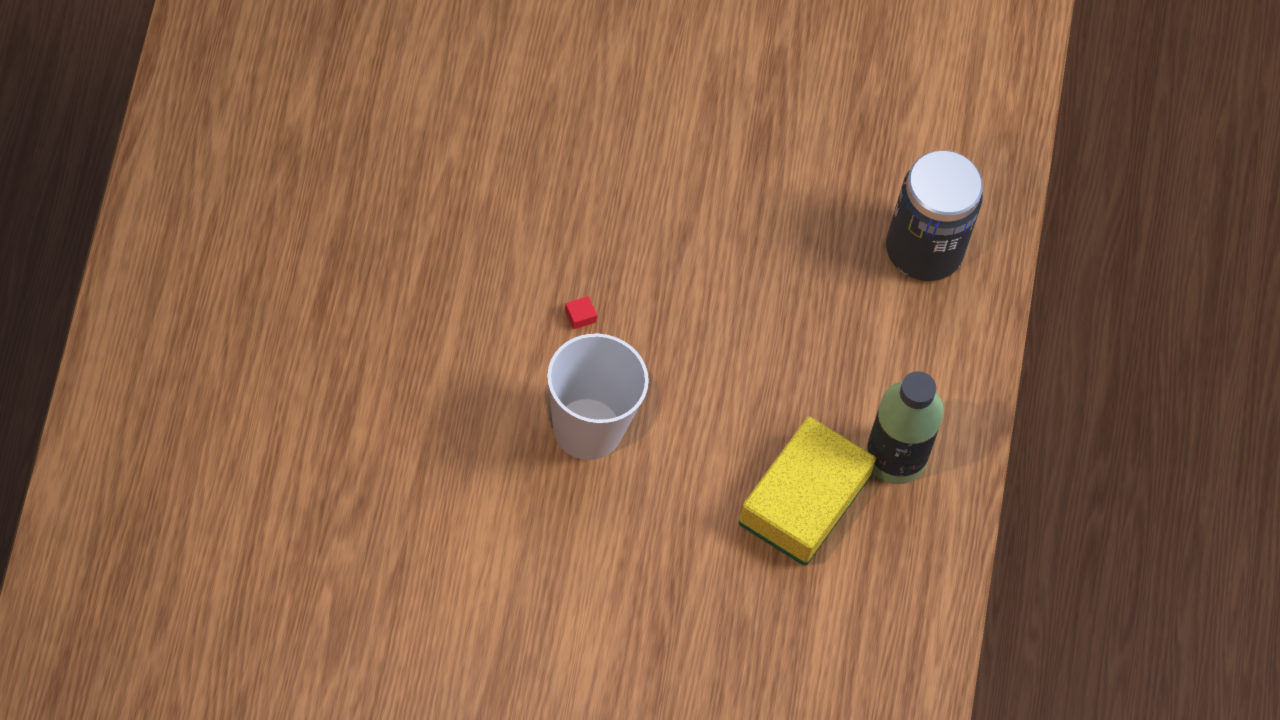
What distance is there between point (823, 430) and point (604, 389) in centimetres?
19.6

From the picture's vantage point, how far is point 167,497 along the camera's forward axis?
13.367 feet

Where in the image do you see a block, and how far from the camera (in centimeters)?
[580,312], 418.9 centimeters

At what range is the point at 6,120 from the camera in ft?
17.422

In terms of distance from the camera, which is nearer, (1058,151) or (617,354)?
(617,354)

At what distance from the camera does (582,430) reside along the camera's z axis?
4069 mm

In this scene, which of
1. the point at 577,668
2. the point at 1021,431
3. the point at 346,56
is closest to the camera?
the point at 577,668

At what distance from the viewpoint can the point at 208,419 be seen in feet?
13.498

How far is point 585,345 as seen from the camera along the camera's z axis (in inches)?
161.15

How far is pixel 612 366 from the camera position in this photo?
4114 mm

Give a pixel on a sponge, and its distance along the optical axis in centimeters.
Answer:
(806, 491), 409.9 centimeters

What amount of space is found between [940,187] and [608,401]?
349mm

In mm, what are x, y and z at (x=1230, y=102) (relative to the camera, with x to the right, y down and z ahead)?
(688, -300, 5494)

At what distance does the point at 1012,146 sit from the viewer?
4.335 metres

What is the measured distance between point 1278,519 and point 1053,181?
483 mm

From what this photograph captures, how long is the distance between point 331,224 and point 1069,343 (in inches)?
52.65

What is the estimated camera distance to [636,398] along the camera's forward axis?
409.4 centimetres

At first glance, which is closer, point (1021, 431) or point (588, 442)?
point (588, 442)

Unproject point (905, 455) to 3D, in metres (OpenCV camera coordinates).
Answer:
(0.231, 0.083, 4.107)
